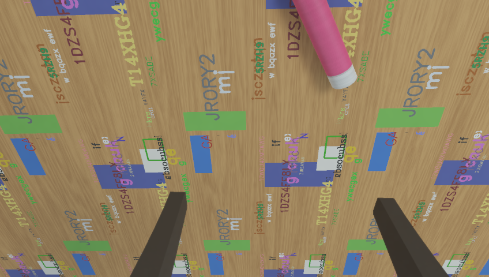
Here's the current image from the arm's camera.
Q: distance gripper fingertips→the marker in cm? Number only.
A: 12.1
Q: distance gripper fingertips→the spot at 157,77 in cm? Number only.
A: 15.2
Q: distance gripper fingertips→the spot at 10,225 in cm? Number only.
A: 33.5
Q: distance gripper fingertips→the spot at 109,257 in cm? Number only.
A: 30.4
